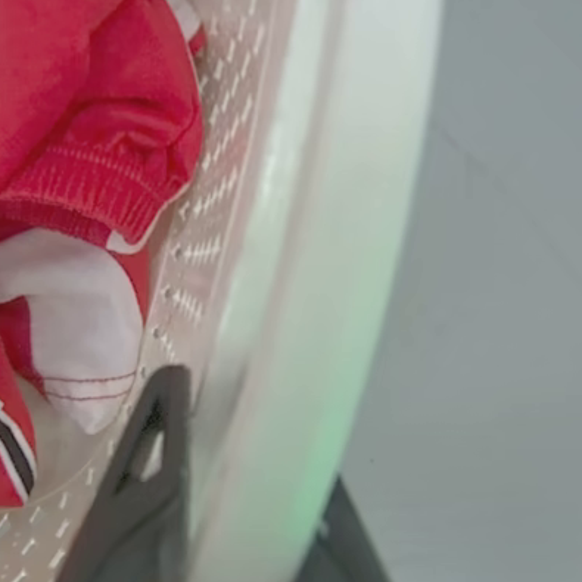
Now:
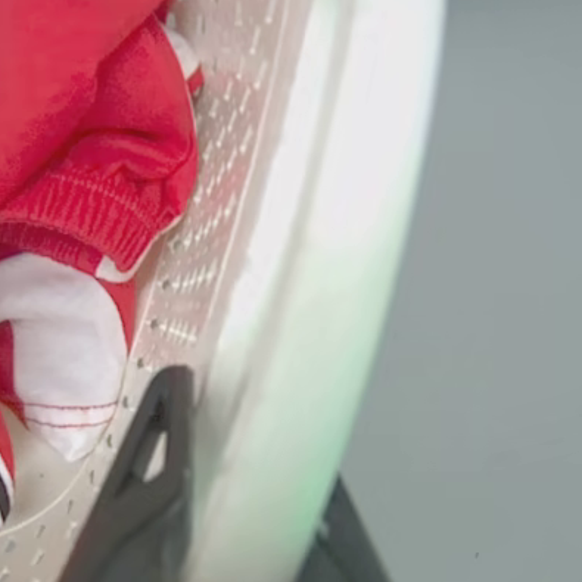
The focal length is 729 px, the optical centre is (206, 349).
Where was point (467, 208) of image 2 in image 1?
out of view
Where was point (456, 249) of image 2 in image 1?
out of view
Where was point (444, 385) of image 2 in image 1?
out of view
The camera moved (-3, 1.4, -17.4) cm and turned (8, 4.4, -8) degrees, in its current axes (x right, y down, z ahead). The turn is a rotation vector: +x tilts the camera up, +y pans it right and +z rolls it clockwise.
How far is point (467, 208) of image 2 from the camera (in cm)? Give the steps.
Match in image 1: out of view, so can't triangulate
Depth ≈ 42.6 cm
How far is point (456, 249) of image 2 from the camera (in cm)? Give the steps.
Match in image 1: out of view, so can't triangulate
Depth ≈ 42.4 cm
